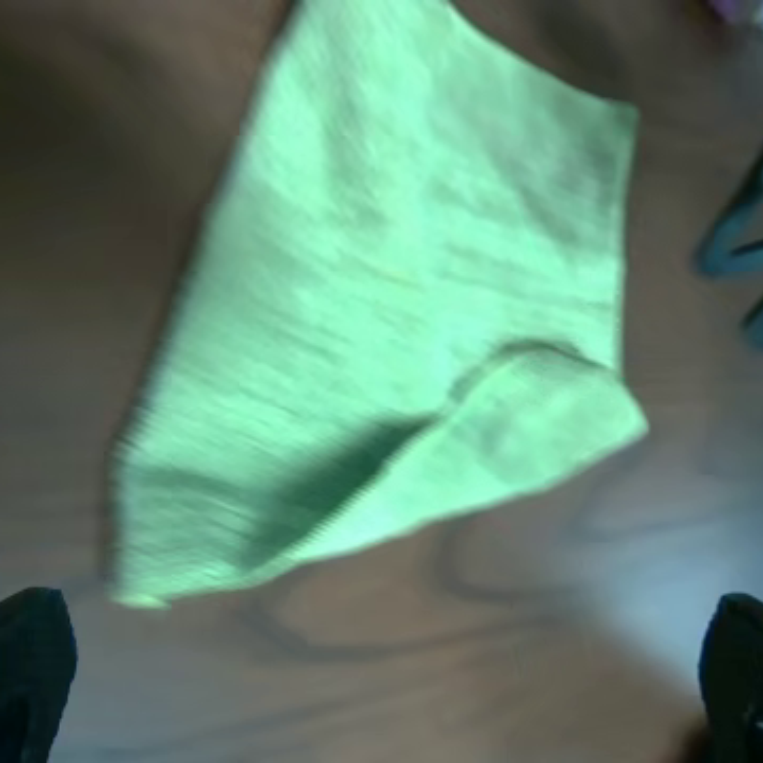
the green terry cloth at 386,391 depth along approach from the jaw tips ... 0.212 metres
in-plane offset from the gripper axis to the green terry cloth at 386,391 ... right: 0.004 metres; down: 0.070 metres
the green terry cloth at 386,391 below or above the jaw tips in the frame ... above
